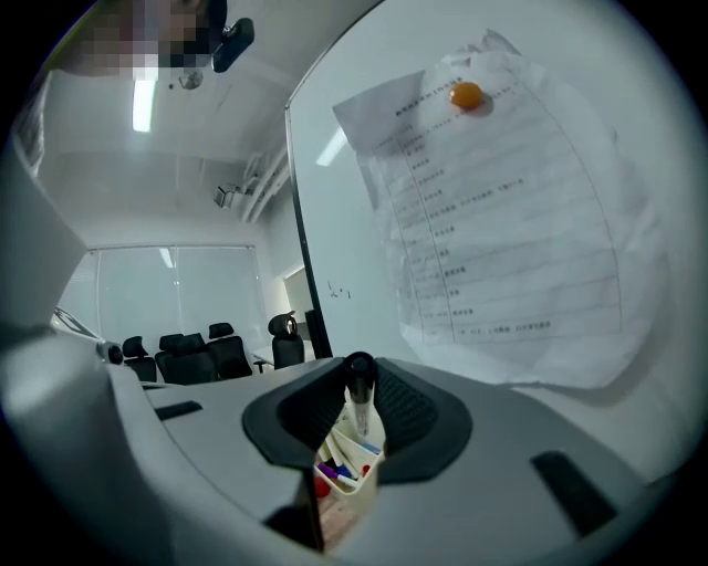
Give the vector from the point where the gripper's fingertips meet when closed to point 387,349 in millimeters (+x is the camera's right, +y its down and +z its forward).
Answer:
(39, 24, 72)

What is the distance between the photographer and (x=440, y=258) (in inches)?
5.08

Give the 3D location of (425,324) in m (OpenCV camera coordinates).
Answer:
(0.061, 0.040, 0.144)

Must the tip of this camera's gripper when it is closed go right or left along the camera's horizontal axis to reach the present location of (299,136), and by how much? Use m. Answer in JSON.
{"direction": "left", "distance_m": 0.117}

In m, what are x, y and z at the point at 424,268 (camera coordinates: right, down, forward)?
(0.057, -0.011, 0.140)

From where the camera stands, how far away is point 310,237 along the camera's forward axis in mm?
265

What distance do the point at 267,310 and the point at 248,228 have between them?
132.5 cm

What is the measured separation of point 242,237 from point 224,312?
45.30 inches

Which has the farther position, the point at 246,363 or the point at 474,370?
the point at 246,363

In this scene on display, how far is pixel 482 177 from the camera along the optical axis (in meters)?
0.096

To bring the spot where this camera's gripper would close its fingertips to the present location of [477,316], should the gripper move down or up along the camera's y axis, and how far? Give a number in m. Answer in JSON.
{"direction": "up", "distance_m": 0.025}

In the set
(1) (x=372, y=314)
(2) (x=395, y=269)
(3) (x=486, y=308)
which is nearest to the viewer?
(3) (x=486, y=308)

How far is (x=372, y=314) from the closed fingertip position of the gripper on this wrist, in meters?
0.086

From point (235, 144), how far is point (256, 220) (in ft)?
3.966

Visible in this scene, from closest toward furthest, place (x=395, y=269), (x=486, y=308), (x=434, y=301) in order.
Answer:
(x=486, y=308) → (x=434, y=301) → (x=395, y=269)

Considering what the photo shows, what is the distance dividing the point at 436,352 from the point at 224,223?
2963mm

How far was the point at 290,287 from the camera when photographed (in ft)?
7.985

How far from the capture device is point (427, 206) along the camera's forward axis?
130 mm

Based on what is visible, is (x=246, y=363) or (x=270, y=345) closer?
(x=246, y=363)

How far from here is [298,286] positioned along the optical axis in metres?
2.297

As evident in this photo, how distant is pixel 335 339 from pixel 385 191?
0.210 meters

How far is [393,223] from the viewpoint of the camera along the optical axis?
156 mm

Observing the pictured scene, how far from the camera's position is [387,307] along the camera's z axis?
0.173 meters

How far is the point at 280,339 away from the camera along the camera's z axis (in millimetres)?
1058

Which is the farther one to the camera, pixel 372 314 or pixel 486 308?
pixel 372 314

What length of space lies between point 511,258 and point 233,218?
3.054 m

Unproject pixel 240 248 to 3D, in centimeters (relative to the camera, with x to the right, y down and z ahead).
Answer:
(-175.9, -48.8, 217.2)
